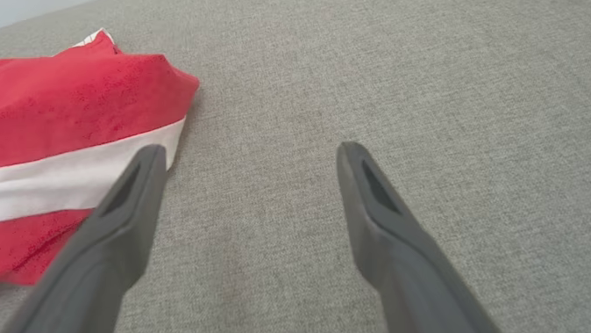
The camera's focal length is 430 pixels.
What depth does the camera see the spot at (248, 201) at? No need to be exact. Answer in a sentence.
From the lens, the spot at (248, 201) is about 0.19 meters away.
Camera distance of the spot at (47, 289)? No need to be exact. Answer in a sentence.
The spot at (47, 289) has a depth from the camera of 0.07 meters.
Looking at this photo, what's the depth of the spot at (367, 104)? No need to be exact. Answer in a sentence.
The estimated depth of the spot at (367, 104) from the camera is 0.21 meters.
